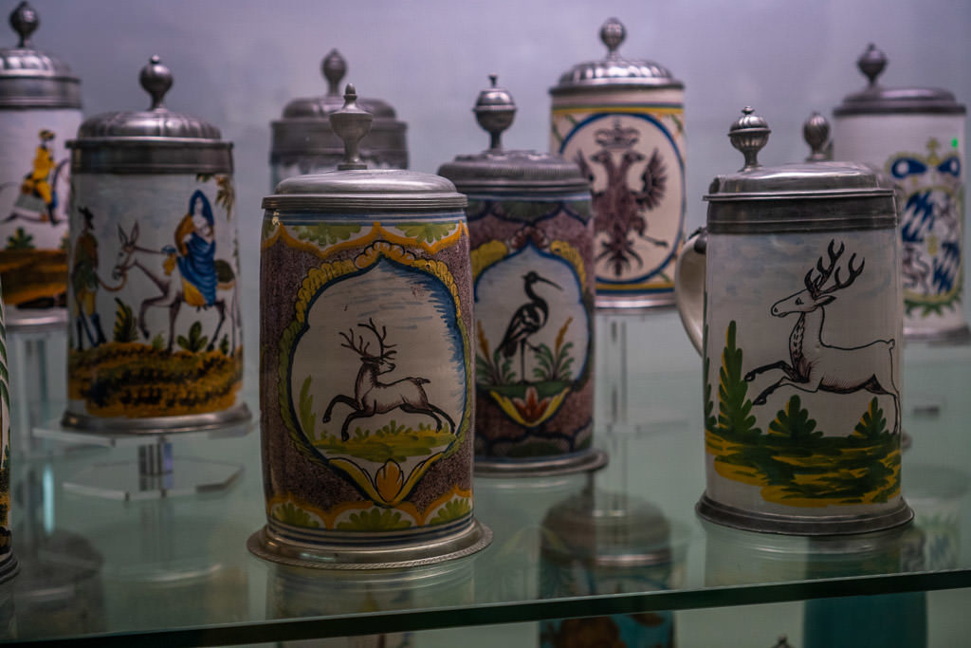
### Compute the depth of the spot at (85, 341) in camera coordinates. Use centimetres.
Approx. 119.2 cm

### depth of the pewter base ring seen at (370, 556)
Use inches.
Approx. 40.8 in

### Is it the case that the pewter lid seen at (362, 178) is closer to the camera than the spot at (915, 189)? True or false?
True

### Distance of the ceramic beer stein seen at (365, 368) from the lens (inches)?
Approx. 39.9 in

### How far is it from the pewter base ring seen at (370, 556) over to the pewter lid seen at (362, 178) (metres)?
Approx. 0.199 m

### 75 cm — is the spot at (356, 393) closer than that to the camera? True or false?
False

